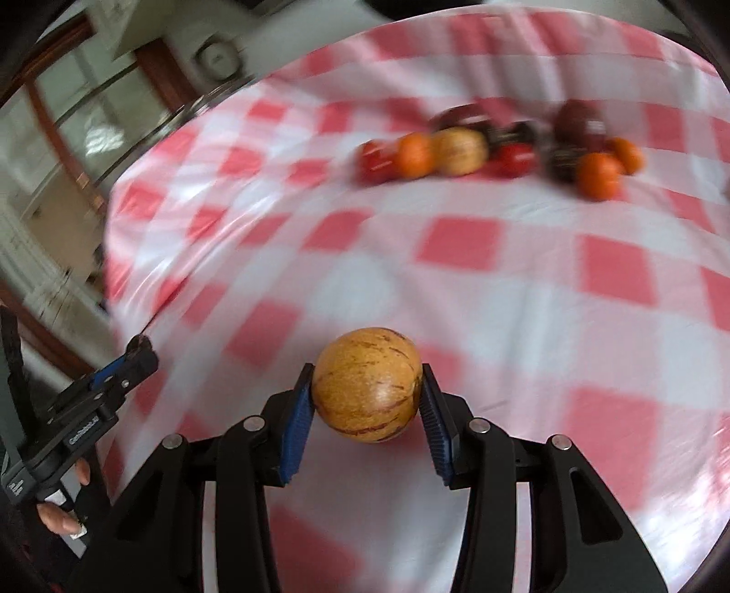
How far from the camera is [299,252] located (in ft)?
0.80

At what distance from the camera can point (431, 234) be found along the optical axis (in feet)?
0.64

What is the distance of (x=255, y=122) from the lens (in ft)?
1.08

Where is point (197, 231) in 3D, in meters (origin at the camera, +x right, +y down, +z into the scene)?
(-0.219, -0.093, 0.310)

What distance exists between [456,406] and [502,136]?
0.24 metres

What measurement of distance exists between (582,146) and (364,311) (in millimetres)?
240

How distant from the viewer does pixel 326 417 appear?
0.10m

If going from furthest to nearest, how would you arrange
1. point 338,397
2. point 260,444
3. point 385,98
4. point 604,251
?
point 385,98 → point 604,251 → point 338,397 → point 260,444

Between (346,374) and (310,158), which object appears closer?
(346,374)

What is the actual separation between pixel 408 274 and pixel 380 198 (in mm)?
108

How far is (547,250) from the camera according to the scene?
0.15m

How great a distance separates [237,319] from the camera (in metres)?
0.22

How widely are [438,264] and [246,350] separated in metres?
0.15

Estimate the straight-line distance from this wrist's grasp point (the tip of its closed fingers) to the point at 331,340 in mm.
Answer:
48

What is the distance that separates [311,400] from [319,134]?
382 millimetres

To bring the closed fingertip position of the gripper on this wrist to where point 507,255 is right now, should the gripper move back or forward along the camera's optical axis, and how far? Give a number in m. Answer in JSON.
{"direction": "forward", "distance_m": 0.030}

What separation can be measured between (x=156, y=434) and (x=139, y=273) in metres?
0.21

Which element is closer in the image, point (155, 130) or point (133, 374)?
point (133, 374)

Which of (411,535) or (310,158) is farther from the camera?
(310,158)

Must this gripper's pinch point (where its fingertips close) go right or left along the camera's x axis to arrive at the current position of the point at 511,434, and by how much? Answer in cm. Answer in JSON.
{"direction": "right", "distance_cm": 6.2}

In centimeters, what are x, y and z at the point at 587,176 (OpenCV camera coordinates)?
(16.8, -9.6, 14.7)

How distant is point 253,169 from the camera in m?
0.35

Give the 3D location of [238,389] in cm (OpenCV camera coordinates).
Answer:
(-8.7, 5.9, 17.1)

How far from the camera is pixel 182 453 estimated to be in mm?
58

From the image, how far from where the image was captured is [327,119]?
0.35 meters

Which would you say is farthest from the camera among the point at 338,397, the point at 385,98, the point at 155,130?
the point at 155,130

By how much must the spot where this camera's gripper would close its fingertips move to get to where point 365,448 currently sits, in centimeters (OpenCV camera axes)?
(-0.2, 3.3, -0.8)
